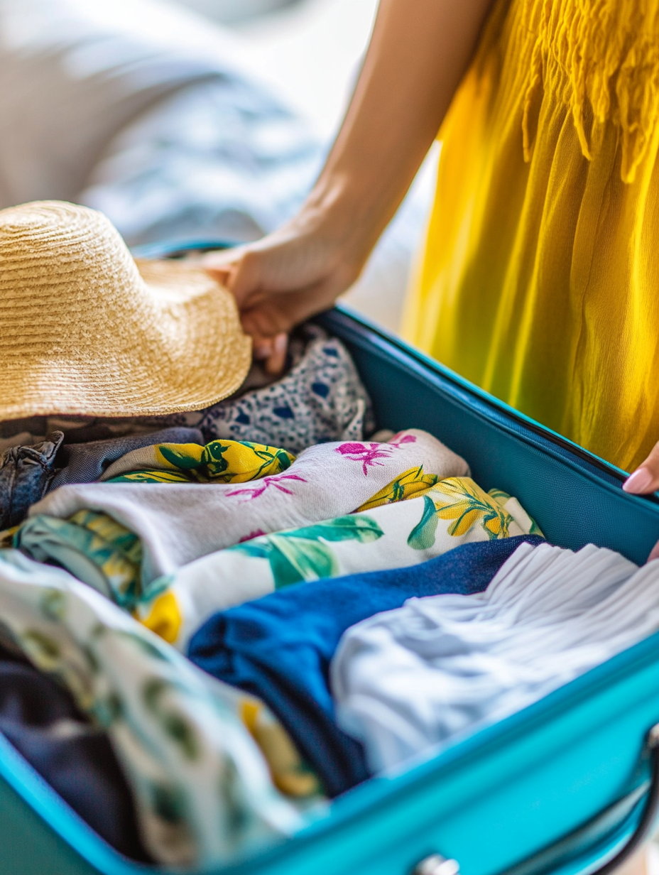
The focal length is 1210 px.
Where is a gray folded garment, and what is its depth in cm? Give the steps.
Location: (109, 452)
Endpoints: (40, 496), (199, 430)
Apparent size = √((199 − 40)² + (496 − 430)²) = 172 px
Actual size ≈ 13.1 cm
Distance from the camera = focal length × actual size / apparent size = 1210 × 13.1 / 172 = 92.2 cm
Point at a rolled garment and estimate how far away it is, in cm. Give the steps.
Location: (256, 502)
Endpoints: (21, 544), (462, 460)
Apparent size = √((462 − 21)² + (544 − 460)²) = 449 px
Actual size ≈ 32.1 cm
Distance from the camera = focal length × actual size / apparent size = 1210 × 32.1 / 449 = 86.5 cm
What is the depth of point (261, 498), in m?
0.872
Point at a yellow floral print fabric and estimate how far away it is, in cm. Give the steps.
Location: (199, 463)
Endpoints: (105, 471), (294, 457)
Apparent size = √((294 − 105)² + (471 − 457)²) = 190 px
Actual size ≈ 14.5 cm
Distance from the camera = focal length × actual size / apparent size = 1210 × 14.5 / 190 = 92.3 cm
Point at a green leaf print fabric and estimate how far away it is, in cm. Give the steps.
Location: (330, 554)
Endpoints: (134, 610), (515, 501)
Apparent size = √((515 − 134)² + (610 − 501)²) = 396 px
Actual size ≈ 27.7 cm
Distance from the camera = focal length × actual size / apparent size = 1210 × 27.7 / 396 = 84.6 cm
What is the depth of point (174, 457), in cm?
92.3
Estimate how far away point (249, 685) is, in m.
0.757
